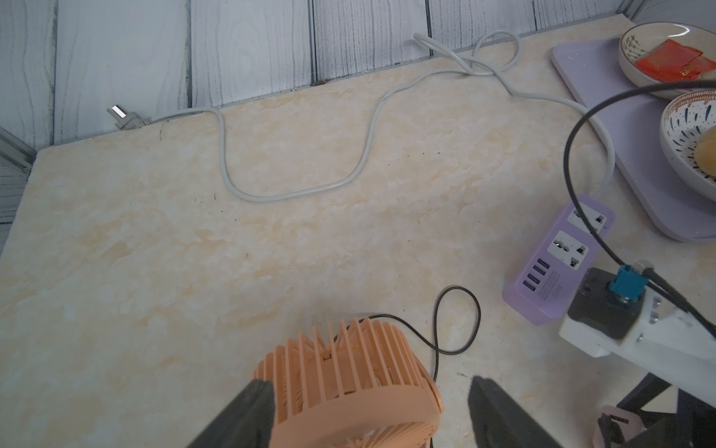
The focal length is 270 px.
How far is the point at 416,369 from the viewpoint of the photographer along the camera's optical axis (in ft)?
0.58

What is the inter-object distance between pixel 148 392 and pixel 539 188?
0.50 metres

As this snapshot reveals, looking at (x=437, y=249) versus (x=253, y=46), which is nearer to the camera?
(x=437, y=249)

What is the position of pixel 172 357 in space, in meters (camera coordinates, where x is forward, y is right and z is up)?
(0.272, -0.190, -0.129)

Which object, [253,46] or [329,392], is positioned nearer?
[329,392]

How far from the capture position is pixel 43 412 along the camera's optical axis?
252mm

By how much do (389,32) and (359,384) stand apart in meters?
0.51

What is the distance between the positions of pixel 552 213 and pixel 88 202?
0.62 meters

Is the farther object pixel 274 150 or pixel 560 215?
pixel 274 150

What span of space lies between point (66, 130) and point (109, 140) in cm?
4.9

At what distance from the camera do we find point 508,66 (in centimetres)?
47.1

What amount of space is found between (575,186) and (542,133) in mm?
92

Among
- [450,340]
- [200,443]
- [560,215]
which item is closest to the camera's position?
[200,443]

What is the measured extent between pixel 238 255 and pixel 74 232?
223 mm

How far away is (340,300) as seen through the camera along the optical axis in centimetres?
29.5

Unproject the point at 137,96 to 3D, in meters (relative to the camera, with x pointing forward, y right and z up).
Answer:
(0.402, -0.333, 0.180)

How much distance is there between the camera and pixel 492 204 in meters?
0.35

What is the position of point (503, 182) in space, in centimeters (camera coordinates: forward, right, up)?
(36.4, 19.7, 5.3)

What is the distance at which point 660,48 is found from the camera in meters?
0.43

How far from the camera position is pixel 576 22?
1.774 ft

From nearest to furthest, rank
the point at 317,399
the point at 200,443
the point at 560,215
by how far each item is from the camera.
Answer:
the point at 200,443
the point at 317,399
the point at 560,215

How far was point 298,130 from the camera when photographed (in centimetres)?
41.8

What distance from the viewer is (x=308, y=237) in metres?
0.33
